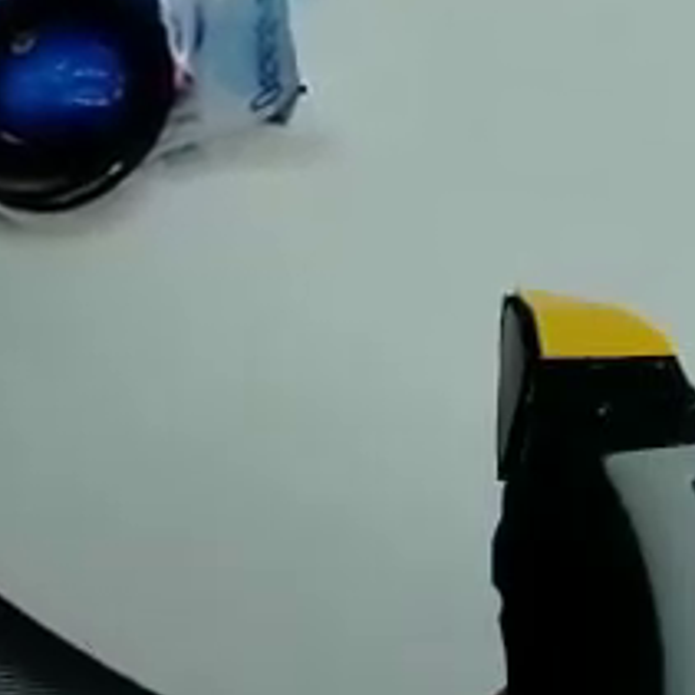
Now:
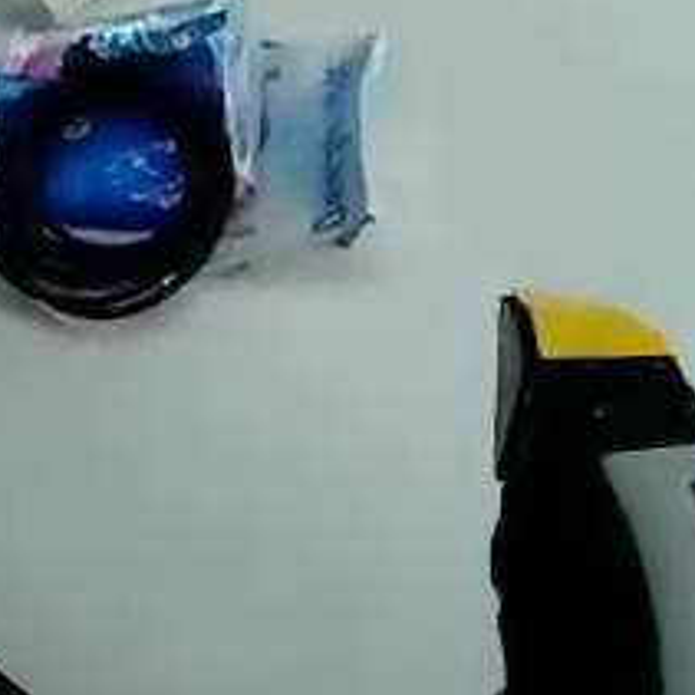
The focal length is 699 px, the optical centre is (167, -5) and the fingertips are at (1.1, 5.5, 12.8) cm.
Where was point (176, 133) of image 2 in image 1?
[116, 40]
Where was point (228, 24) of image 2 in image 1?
out of view
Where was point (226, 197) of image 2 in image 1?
[168, 88]
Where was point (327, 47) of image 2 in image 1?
out of view
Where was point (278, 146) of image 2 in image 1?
[213, 41]
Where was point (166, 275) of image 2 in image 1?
[112, 165]
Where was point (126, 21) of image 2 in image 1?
out of view
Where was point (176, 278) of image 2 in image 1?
[122, 167]
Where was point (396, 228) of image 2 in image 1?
[331, 109]
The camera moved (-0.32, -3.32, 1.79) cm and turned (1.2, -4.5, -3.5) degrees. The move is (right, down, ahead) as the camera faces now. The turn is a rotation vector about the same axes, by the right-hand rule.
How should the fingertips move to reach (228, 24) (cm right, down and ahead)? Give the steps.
Match in image 1: out of view, so can't triangulate
Depth by eye ≈ 29.0 cm
Right of the camera = (x - centre x) × depth / focal length = (228 - 167) × 29.0 / 699 = 2.5 cm
Down from the camera = (y - centre y) × depth / focal length = (24 - (-5)) × 29.0 / 699 = 1.2 cm
Offset = (right, down, depth) - fingertips = (2.5, 1.2, 29.0) - (1.1, 5.5, 12.8) = (1.4, -4.3, 16.2) cm
Would the fingertips close on that exact spot? no
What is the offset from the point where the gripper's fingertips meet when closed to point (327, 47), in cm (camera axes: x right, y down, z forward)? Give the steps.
Match in image 1: out of view, so can't triangulate
Depth by eye ≈ 30.9 cm
Right of the camera ≈ 7.2 cm
Down from the camera ≈ 2.4 cm
Offset = (right, down, depth) - fingertips = (7.2, 2.4, 30.9) - (1.1, 5.5, 12.8) = (6.1, -3.1, 18.1) cm
Would the fingertips close on that exact spot? no
